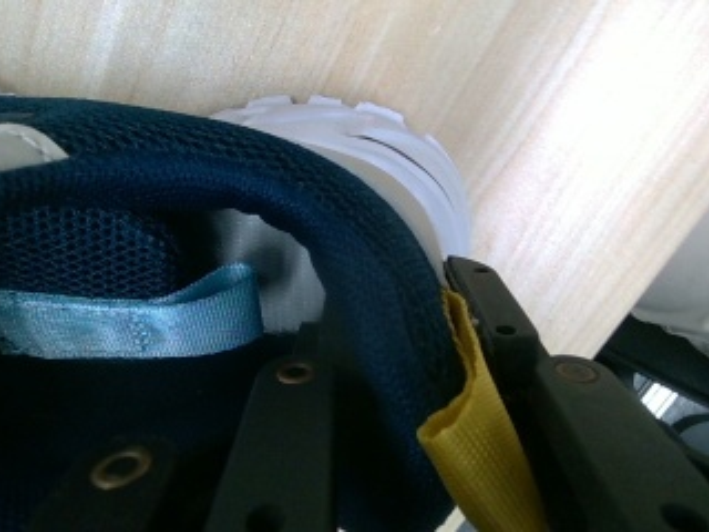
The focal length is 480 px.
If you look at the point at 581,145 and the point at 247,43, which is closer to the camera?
the point at 247,43

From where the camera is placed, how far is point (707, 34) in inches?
6.16

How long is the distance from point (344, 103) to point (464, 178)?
47mm

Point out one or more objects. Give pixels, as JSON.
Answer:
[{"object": "navy shoe", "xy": [171, 278]}]

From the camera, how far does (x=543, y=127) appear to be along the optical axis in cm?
16.0

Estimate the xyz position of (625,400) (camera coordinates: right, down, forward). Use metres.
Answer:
(0.038, 0.019, 0.066)

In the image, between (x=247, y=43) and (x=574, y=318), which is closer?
(x=247, y=43)

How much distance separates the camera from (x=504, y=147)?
16.1 cm

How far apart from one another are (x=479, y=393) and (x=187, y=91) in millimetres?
121

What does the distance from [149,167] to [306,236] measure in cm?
2.7

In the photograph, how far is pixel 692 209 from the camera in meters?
0.178

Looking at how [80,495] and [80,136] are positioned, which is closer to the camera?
[80,495]

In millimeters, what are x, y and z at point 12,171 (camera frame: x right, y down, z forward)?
(-50, -14, 71)

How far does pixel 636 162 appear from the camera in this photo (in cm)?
16.9

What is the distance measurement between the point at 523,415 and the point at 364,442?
0.026m

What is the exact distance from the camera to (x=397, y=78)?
0.486 ft

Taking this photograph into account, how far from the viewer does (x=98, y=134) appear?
0.075 m

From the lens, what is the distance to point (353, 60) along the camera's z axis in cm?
14.5
